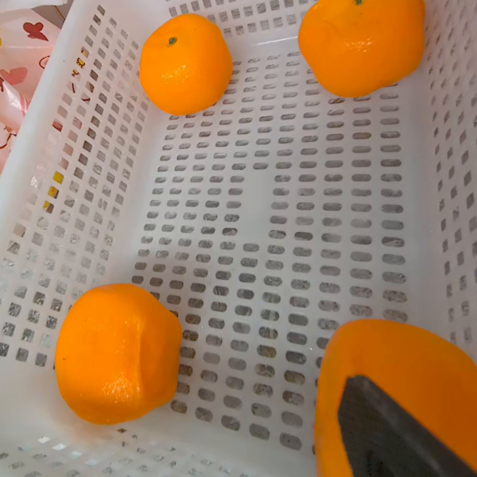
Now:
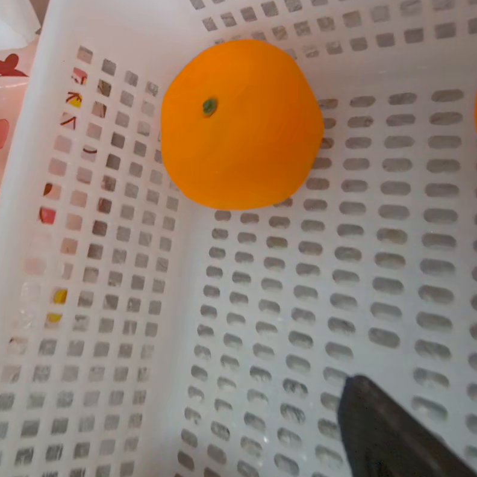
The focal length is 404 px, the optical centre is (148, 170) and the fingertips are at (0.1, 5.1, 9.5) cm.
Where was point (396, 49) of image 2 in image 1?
[269, 30]
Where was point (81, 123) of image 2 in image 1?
[94, 46]
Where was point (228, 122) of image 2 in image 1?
[181, 50]
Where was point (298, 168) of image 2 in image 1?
[217, 87]
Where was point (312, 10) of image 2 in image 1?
[228, 4]
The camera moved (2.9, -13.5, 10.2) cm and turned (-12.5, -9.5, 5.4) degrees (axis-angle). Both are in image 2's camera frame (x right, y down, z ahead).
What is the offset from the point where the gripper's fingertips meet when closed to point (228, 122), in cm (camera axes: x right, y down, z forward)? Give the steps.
Match in image 1: (181, 50)
Lens distortion: small
Without the rotation = (181, 50) rotated by (12.5, 9.5, -5.4) degrees = (239, -66)
Shift in y = -66 - 122 = -188 px
Pixels from centre = -66 - 170 = -236 px
Depth = (focal length * move down - pixels from centre * move ahead) / shift = (404 * (-13.5) - (-236) * 10.2) / (-188) = (-5454 - (-2407.2)) / (-188) = -3046.8 / (-188) = 16.2 cm
Right of the camera = (x - centre x) * depth / focal length = (228 - 148) * 16.2 / 404 = 3.2 cm
Down from the camera = (y - centre y) * depth / focal length = (122 - 170) * 16.2 / 404 = -1.9 cm
Offset = (right, down, depth) - fingertips = (3.2, -1.9, 16.2) - (0.1, 5.1, 9.5) = (3.1, -7.0, 6.7) cm
Between the fingers? no
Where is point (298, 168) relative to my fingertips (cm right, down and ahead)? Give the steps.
Match in image 1: (217, 87)
Lens distortion: small
Without the rotation = (217, 87) rotated by (12.5, 9.5, -5.4) degrees = (283, -28)
Shift in y = -28 - 168 = -196 px
Pixels from centre = -28 - 170 = -198 px
Depth = (focal length * move down - pixels from centre * move ahead) / shift = (404 * (-13.5) - (-198) * 10.2) / (-196) = (-5454 - (-2019.6)) / (-196) = -3434.4 / (-196) = 17.5 cm
Right of the camera = (x - centre x) * depth / focal length = (298 - 148) * 17.5 / 404 = 6.5 cm
Down from the camera = (y - centre y) * depth / focal length = (168 - 170) * 17.5 / 404 = -0.1 cm
Offset = (right, down, depth) - fingertips = (6.5, -0.1, 17.5) - (0.1, 5.1, 9.5) = (6.4, -5.2, 8.0) cm
Between the fingers? no
